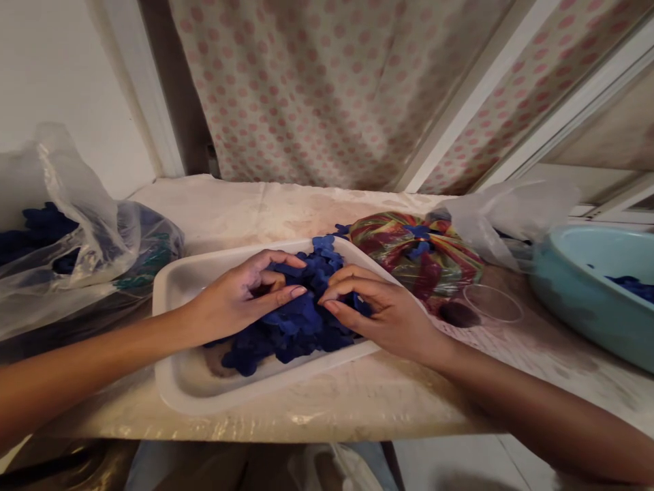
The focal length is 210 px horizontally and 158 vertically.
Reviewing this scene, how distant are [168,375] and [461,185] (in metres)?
1.163

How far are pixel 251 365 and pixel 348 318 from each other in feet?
0.460

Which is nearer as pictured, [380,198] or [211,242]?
[211,242]

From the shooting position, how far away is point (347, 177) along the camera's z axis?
34.92 inches

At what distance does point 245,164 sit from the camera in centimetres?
72.3

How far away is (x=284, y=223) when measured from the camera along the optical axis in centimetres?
49.1

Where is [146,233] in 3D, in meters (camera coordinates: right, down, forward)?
(-0.250, -0.022, 0.250)

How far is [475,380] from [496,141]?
38.14 inches

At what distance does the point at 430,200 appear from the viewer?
0.768m

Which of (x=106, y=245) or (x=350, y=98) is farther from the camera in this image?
(x=350, y=98)

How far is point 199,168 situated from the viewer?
71.0 centimetres

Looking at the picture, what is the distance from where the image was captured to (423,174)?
2.486ft

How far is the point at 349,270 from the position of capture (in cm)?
21.5

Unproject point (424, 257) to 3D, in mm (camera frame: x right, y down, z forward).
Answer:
(137, 23, 357)

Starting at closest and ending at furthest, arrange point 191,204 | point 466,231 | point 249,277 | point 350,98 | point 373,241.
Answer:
1. point 249,277
2. point 373,241
3. point 466,231
4. point 191,204
5. point 350,98

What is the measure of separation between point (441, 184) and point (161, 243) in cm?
101.4

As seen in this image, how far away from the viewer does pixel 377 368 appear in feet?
0.880

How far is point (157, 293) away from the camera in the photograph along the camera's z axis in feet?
0.661

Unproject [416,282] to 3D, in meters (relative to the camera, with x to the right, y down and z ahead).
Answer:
(0.130, 0.074, 0.364)

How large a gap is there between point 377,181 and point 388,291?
2.722 ft

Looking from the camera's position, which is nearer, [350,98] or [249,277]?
[249,277]

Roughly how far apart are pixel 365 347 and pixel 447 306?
0.633ft

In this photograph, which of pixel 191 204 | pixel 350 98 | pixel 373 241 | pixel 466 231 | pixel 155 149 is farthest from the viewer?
pixel 350 98
